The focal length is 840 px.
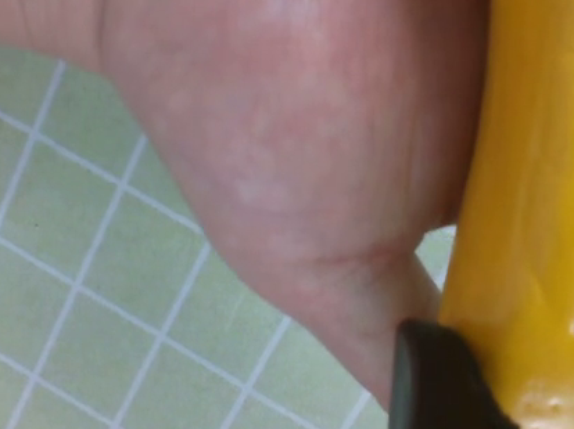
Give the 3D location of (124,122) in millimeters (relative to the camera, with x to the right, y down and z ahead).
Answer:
(-62, -35, 318)

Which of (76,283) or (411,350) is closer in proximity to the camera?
(411,350)

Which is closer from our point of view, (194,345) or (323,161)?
(323,161)

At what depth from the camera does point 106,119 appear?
0.319m

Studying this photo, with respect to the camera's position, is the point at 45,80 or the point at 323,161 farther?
the point at 45,80

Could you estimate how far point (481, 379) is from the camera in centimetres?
9.5

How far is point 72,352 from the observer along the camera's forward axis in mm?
349

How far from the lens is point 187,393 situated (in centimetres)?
34.0

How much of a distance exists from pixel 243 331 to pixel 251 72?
0.228 meters

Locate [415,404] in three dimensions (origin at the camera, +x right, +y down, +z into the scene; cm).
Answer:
(1.3, 2.0, 8.9)

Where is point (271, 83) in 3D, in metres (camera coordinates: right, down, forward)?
(-0.002, -0.017, 0.109)

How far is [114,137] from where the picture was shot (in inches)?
12.62

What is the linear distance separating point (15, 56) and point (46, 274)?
0.291 feet

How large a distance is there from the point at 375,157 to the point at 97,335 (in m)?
0.255

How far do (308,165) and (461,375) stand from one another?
0.034m

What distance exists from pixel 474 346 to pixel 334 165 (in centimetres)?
2.9

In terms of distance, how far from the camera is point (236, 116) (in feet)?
0.367

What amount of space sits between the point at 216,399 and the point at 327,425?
4.6 centimetres

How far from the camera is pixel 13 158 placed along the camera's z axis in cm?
33.3

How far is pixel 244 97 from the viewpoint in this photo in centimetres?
11.0

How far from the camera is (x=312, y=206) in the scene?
11.6 centimetres
